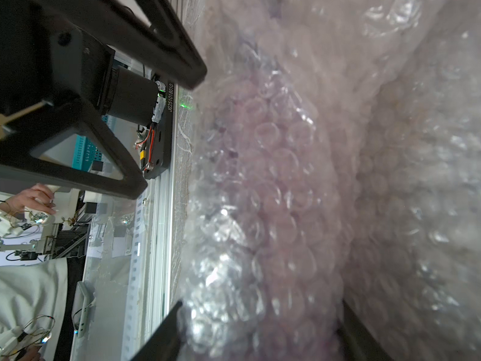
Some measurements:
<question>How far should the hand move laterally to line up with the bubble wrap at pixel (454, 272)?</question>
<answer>6.4 centimetres to the right</answer>
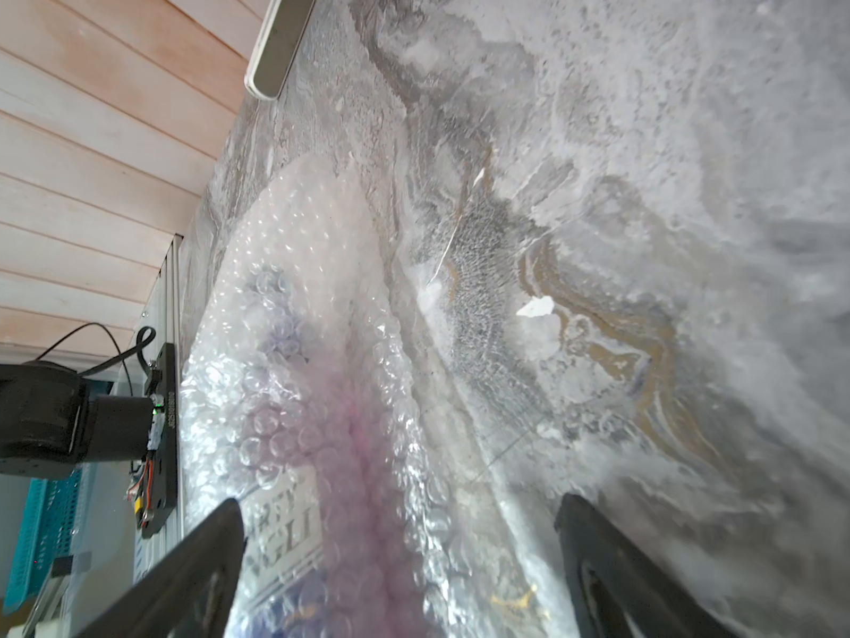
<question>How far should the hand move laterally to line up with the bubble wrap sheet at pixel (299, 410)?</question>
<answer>4.5 centimetres to the left</answer>
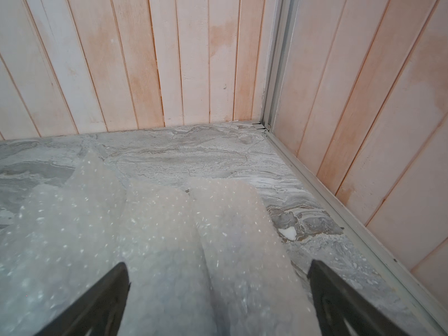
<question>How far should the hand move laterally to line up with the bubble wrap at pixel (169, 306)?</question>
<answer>3.4 centimetres to the left</answer>
